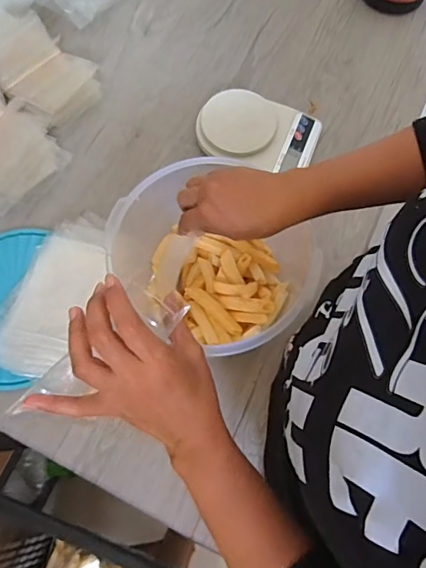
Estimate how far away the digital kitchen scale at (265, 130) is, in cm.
72.9
